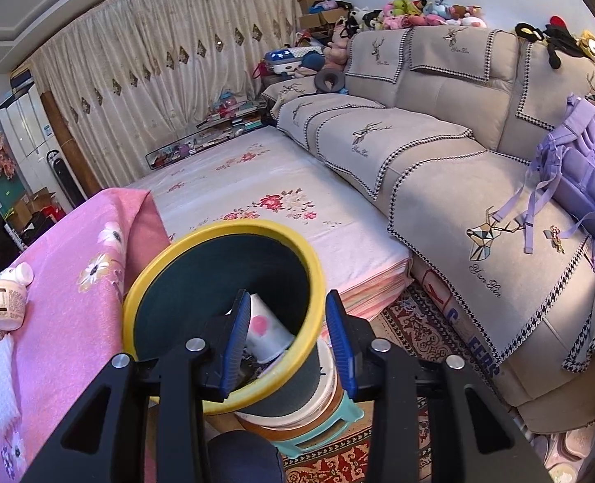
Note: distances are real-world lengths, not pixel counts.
<question>What's the straight distance from the spot at pixel x=481, y=367 over to the spot at pixel x=163, y=182?</question>
<answer>7.6 feet</answer>
<question>Which is further into the scene, the spot at pixel x=308, y=142 or the spot at pixel x=481, y=367?</question>
<answer>the spot at pixel x=308, y=142</answer>
<question>Along the viewing direction, how far away is the spot at pixel x=173, y=163?</question>
<answer>7.1 feet</answer>
<question>Which one is less deep in the scene, the spot at pixel x=220, y=407 or the spot at pixel x=187, y=129?</question>
<answer>the spot at pixel x=220, y=407</answer>
<question>Of the spot at pixel x=301, y=176 and the spot at pixel x=163, y=182, which one is farther from the camera?</question>
<answer>the spot at pixel x=163, y=182</answer>
